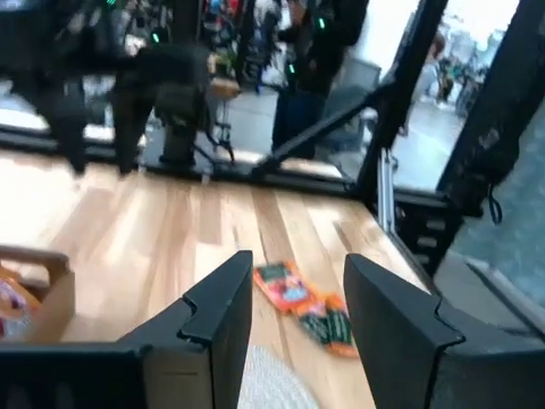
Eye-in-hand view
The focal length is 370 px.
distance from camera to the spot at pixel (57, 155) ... 61.6cm
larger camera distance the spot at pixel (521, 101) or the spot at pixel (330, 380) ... the spot at pixel (521, 101)
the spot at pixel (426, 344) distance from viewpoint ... 6.3cm
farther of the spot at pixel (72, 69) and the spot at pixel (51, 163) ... the spot at pixel (51, 163)
